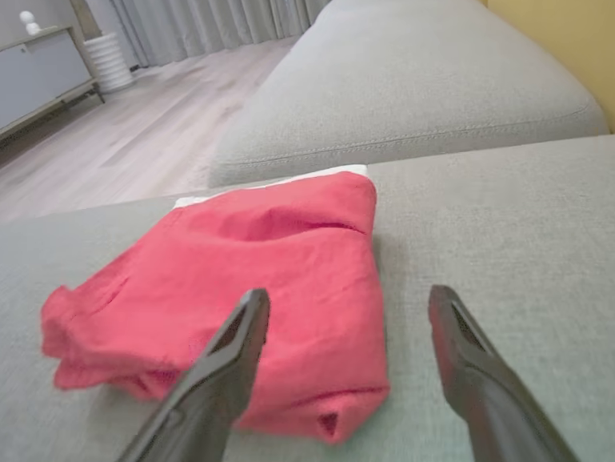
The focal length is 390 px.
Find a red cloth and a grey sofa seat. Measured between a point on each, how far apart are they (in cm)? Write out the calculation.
Red cloth: pixel (276, 239), depth ~ 21.8 cm
Grey sofa seat: pixel (411, 78), depth ~ 57.8 cm
Gap across the image ~ 29.6 cm
Depth gap = 57.8 - 21.8 = 36.0 cm
Distance = sqrt(gap across the image**2 + depth gap**2) = sqrt(29.6**2 + 36.0**2) = 46.6 cm
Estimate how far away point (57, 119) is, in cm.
256.1
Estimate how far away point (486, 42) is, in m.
0.683
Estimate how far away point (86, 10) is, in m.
2.655
